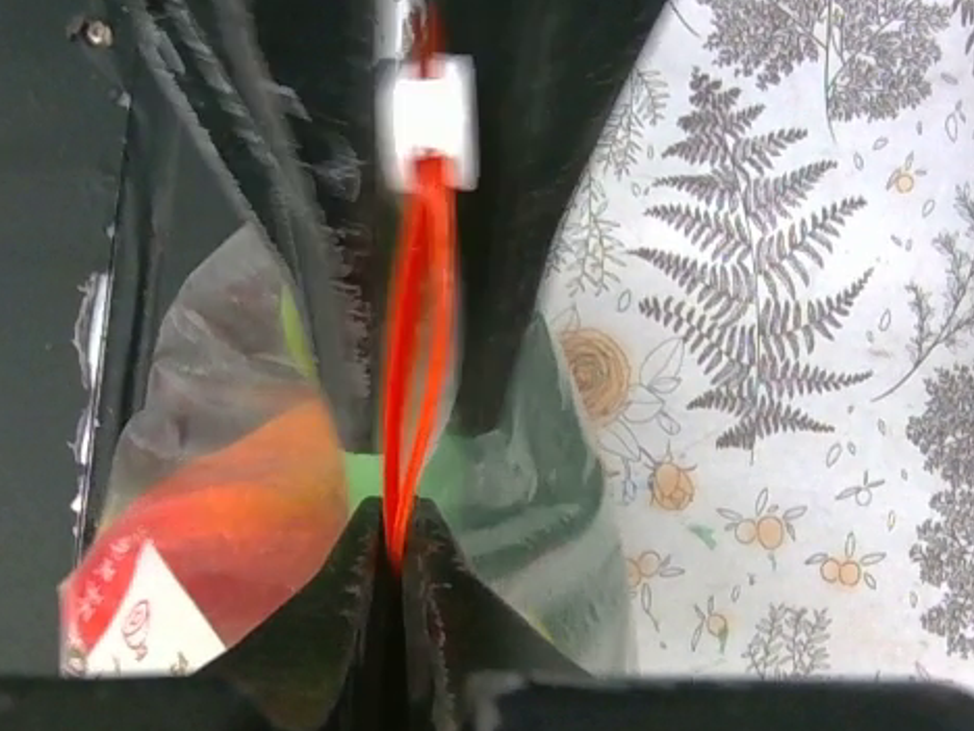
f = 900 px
1. How distant is the white slider at <425, 115> from the gripper fingertips (cm)? No need to be exact.
7 centimeters
2. I want to know the distance between the gripper fingertips and the red-orange zipper at <417, 342>.
[A] 7 centimeters [B] 2 centimeters [C] 14 centimeters [D] 3 centimeters
D
